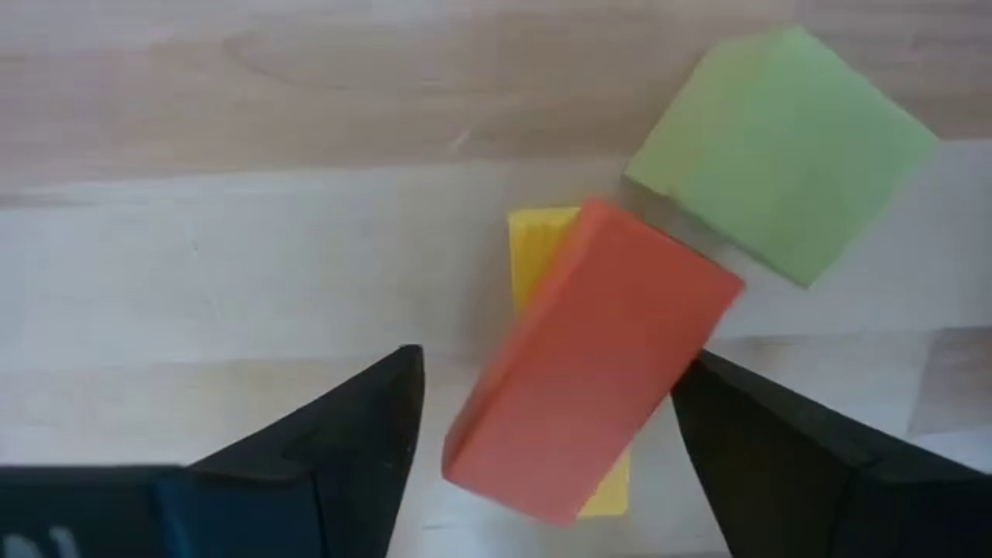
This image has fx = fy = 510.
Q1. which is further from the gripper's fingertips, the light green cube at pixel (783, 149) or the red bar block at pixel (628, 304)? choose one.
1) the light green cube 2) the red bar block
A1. 1

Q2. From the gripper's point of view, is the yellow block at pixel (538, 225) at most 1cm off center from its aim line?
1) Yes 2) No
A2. 2

